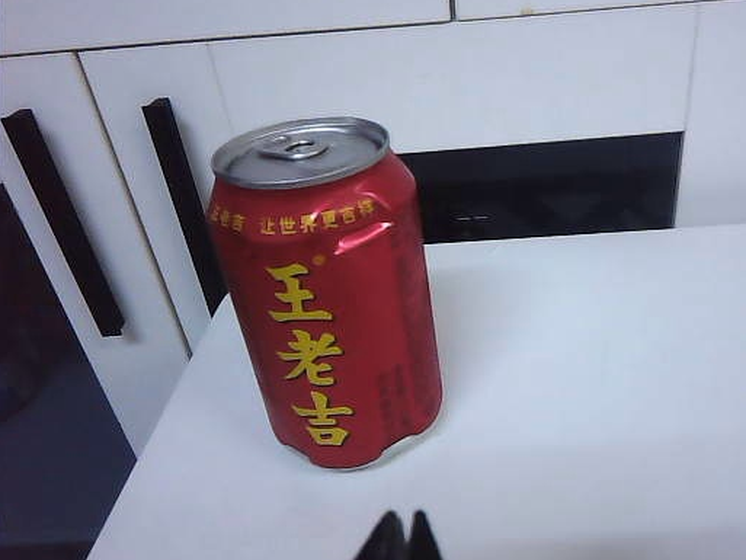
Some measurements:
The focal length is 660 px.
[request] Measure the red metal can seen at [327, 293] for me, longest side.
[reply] 119mm
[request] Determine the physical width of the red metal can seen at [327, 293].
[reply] 62mm
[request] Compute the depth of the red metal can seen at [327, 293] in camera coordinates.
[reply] 196mm
